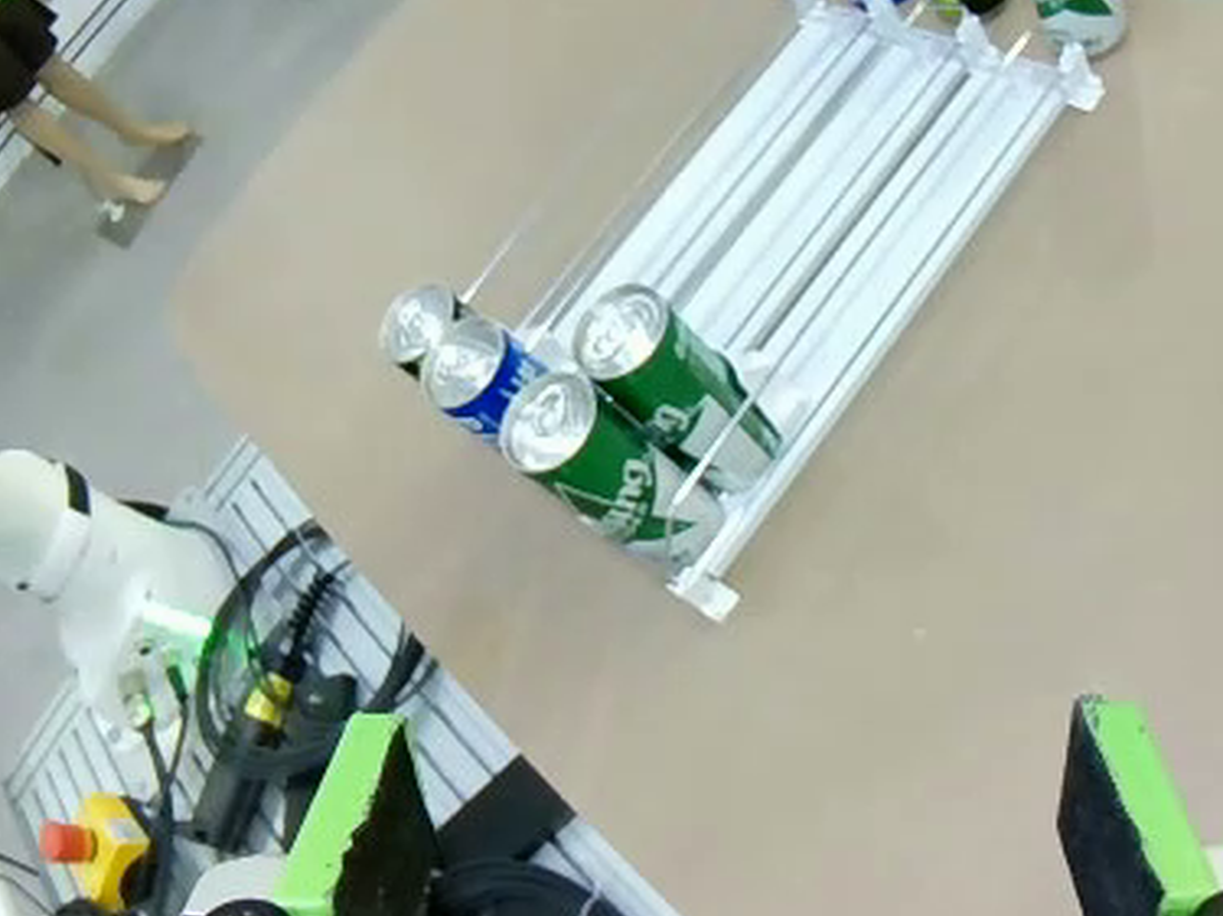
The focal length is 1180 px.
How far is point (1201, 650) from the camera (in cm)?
49.7
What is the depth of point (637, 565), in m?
0.646
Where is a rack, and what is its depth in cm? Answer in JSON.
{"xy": [816, 200], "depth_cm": 71.7}
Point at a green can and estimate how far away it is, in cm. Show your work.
Pixel: (634, 343)
Endpoints: (643, 423), (715, 352)
Apparent size = sqrt((715 - 643)**2 + (423 - 352)**2) = 101 px
Physical size ~ 4.8 cm
Depth = focal length * physical size / apparent size = 1180 * 4.8 / 101 = 56.1 cm
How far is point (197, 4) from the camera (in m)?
3.754
